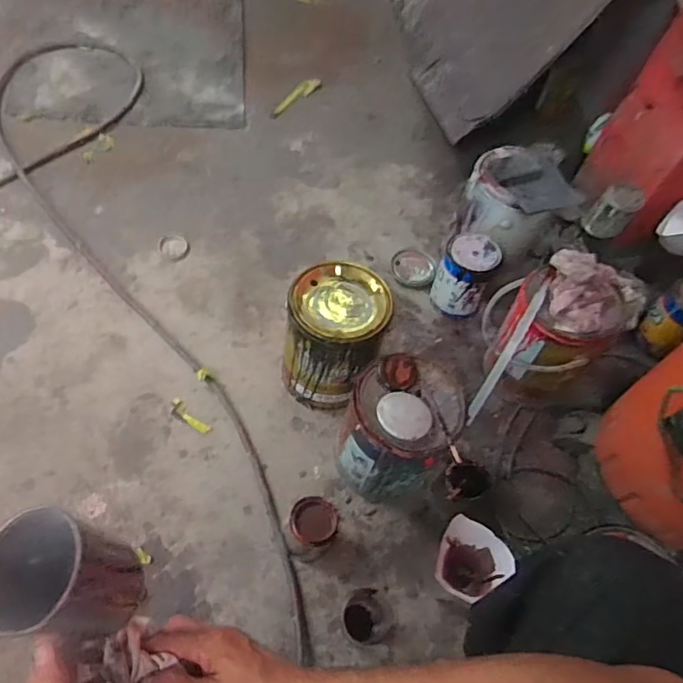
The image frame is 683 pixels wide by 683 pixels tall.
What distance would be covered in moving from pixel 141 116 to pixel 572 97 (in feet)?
3.42

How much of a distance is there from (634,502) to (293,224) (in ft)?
2.71

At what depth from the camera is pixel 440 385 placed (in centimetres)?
80.9

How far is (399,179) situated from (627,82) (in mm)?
490

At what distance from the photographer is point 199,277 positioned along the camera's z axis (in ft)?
3.61

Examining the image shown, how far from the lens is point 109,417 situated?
0.92m

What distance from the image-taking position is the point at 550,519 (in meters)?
0.94

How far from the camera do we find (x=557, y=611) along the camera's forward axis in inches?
17.85

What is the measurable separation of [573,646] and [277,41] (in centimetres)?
174.4

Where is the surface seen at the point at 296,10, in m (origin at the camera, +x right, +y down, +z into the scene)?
(-0.148, -0.994, 1.822)

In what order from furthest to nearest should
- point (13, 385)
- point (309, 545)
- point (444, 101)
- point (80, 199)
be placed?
1. point (444, 101)
2. point (80, 199)
3. point (13, 385)
4. point (309, 545)

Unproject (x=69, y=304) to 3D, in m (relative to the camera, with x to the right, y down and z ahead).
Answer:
(-0.518, -0.069, 1.030)

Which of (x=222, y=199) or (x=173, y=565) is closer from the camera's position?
(x=173, y=565)

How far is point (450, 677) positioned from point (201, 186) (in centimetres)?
114.0

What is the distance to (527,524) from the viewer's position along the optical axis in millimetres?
956

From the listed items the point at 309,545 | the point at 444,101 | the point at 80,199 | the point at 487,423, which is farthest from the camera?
the point at 444,101

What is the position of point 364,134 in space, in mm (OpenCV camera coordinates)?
(49, -513, 1488)

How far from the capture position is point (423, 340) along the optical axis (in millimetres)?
1124

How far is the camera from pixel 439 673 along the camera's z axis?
0.39 m

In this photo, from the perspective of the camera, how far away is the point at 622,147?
1265mm

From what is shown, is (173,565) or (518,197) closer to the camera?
(173,565)

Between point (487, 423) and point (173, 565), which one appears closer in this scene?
point (173, 565)

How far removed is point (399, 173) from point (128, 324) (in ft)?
2.34
